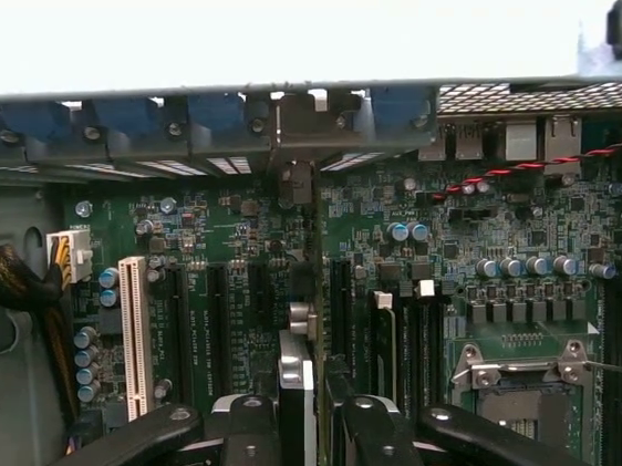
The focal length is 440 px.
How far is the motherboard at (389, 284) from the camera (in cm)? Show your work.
Real size ≈ 26.5 cm
Opposite edges: (93, 264), (604, 300)
Size in the image = √((604 − 93)² + (300 − 264)²) = 512 px
Depth = focal length × real size / size in the image = 440 × 26.5 / 512 = 22.8 cm
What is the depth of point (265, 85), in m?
0.068
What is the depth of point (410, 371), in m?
0.224
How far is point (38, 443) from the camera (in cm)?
19.6
